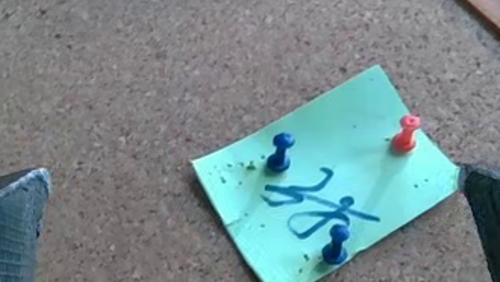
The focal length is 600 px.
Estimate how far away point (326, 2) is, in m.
0.232
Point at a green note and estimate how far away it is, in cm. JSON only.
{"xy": [347, 179], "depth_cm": 19.2}
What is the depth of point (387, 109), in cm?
20.3
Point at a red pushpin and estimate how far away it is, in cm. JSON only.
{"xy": [405, 141], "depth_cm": 19.5}
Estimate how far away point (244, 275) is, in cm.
17.8
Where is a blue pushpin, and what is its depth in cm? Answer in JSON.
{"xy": [284, 141], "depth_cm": 19.1}
